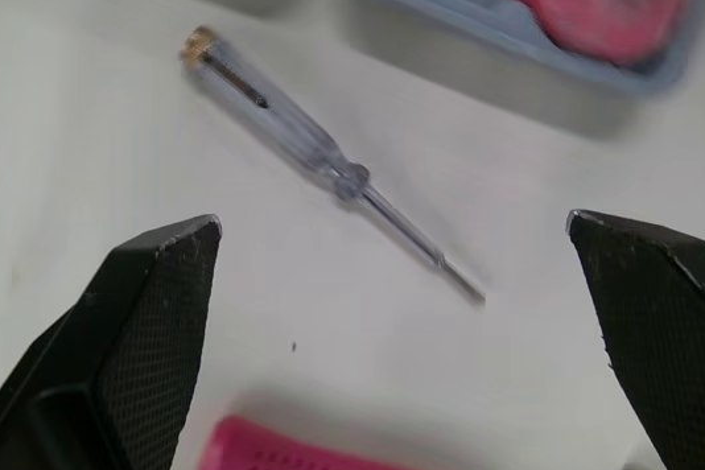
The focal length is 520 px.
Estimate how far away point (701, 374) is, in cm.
6.5
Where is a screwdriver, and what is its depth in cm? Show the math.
Location: (213, 62)
Edges: (187, 40), (476, 301)
Span in pixels = sqrt((476 - 187)^2 + (301 - 40)^2) = 389 px
Physical span ≈ 12.4 cm
Distance = focal length * physical span / span in pixels = 520 * 12.4 / 389 = 16.6 cm
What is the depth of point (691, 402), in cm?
6.7
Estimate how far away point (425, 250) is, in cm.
17.3
